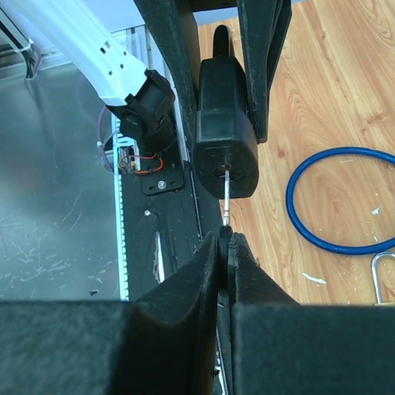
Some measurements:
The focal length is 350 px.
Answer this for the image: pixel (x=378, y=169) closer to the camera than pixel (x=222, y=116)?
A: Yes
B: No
B: No

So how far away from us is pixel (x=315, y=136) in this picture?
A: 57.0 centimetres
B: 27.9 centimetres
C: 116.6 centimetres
A: 57.0 centimetres

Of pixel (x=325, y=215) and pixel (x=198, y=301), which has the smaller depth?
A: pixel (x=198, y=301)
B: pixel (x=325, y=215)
A: pixel (x=198, y=301)

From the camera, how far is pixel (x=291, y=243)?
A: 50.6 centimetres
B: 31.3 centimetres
A: 50.6 centimetres

